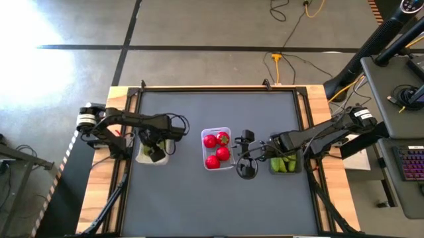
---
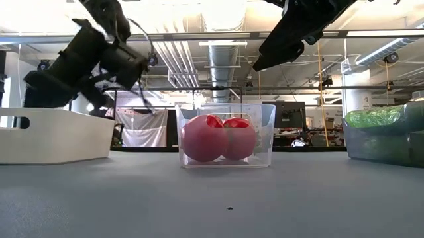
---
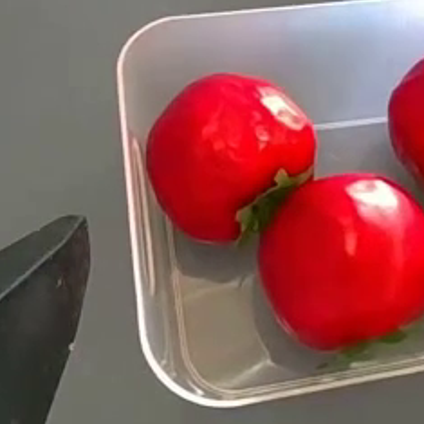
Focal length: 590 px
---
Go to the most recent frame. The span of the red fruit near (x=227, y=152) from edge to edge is 6.6 cm.
